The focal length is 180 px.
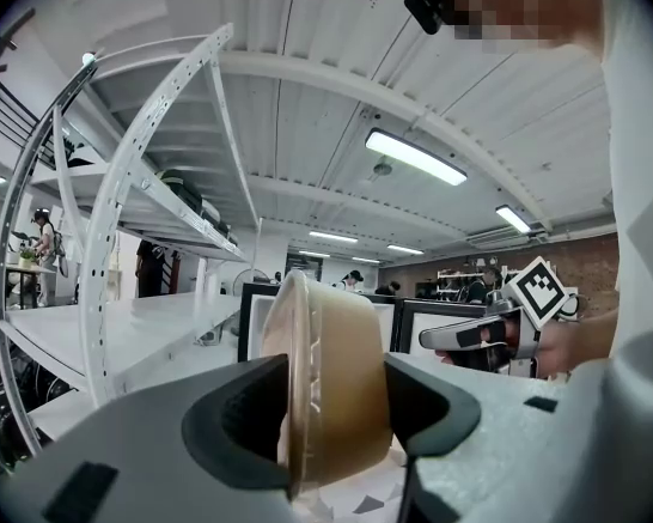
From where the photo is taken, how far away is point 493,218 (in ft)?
9.36

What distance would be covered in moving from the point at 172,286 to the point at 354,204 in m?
4.75

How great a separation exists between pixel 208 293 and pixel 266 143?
195.5cm

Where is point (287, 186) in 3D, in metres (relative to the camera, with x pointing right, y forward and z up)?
(-0.650, 2.882, 1.266)

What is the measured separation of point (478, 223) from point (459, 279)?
155.5 cm

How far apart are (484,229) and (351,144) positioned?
12.315 ft

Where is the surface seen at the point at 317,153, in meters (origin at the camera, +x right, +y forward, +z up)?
(-0.118, 2.148, 1.392)

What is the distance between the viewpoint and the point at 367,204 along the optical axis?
10.707 feet

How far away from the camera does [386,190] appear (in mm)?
2821

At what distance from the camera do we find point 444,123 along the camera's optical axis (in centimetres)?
126.1

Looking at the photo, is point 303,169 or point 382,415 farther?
point 303,169

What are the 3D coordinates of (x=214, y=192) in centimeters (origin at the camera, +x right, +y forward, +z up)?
(-84.2, 120.1, 52.9)

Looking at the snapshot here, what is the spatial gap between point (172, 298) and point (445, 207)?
407.3cm

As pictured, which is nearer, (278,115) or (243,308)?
(243,308)

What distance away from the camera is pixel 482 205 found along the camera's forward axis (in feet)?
8.35

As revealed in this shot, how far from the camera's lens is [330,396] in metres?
0.08

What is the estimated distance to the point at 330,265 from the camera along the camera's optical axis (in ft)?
16.00

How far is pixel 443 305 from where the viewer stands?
398 millimetres

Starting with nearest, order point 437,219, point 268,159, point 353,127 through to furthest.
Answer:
point 353,127 < point 268,159 < point 437,219

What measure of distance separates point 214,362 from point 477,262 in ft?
17.56

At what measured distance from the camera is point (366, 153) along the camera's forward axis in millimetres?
2033

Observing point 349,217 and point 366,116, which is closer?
point 366,116

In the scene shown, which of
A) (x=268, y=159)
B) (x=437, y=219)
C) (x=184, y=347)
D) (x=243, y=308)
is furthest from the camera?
(x=437, y=219)
